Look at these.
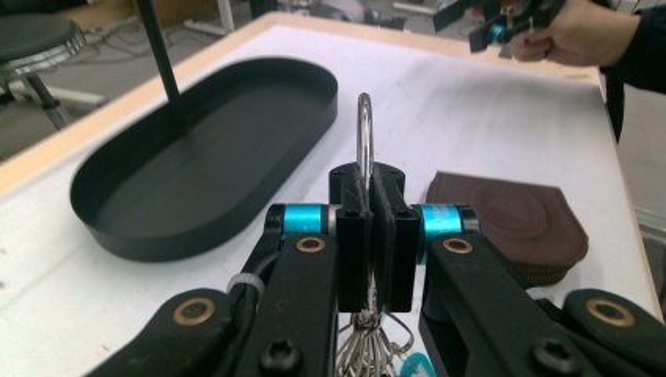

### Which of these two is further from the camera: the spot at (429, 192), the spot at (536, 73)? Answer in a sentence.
The farther one is the spot at (536, 73).

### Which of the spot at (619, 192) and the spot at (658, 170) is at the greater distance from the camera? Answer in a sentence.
The spot at (658, 170) sits farther back.

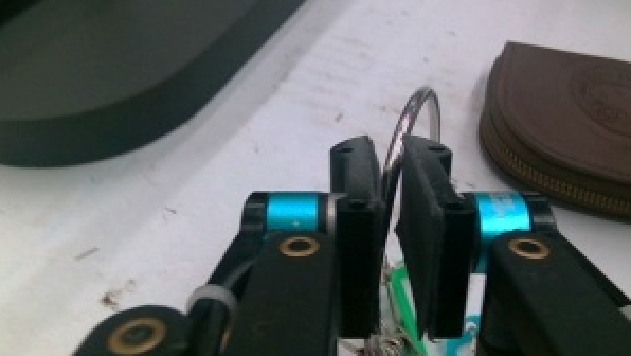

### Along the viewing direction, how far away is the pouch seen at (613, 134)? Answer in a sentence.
That's 7.3 inches.

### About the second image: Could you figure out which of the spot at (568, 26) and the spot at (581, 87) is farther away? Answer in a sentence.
The spot at (568, 26), it's more distant.

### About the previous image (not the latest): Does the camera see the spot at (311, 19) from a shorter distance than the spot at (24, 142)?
Yes

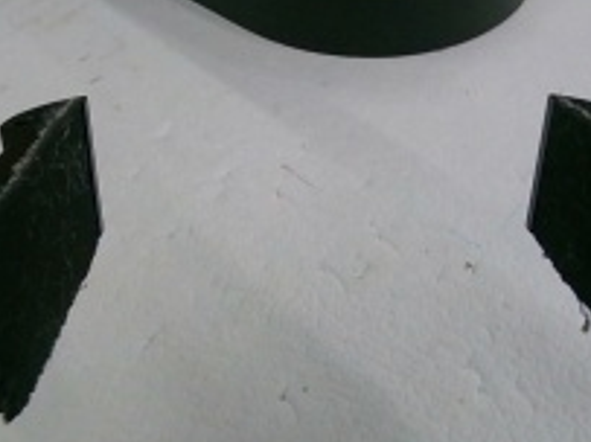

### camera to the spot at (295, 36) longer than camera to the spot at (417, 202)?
Yes

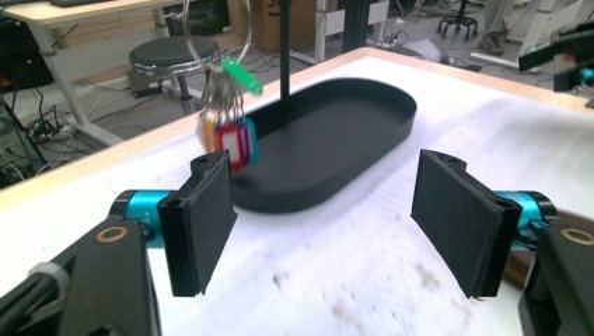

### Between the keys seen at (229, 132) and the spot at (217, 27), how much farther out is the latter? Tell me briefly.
Estimated 88.5 inches.

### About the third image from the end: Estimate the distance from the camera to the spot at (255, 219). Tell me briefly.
Looks like 3.4 inches.

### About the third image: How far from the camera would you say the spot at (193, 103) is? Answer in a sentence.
It's roughly 8.7 inches from the lens.

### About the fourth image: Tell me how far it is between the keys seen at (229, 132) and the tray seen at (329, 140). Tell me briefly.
Straight line: 5.7 inches.

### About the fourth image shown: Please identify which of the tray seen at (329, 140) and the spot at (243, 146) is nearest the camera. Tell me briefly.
Closer: the spot at (243, 146)

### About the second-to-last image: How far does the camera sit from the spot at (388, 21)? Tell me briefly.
8.8 inches from the camera.

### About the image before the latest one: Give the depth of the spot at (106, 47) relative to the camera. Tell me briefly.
Approximately 9.5 inches.

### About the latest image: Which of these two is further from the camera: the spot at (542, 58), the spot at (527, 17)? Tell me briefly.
The spot at (527, 17), I'd say.

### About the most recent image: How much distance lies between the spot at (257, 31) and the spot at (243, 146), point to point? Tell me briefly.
About 100.3 inches, straight-line.

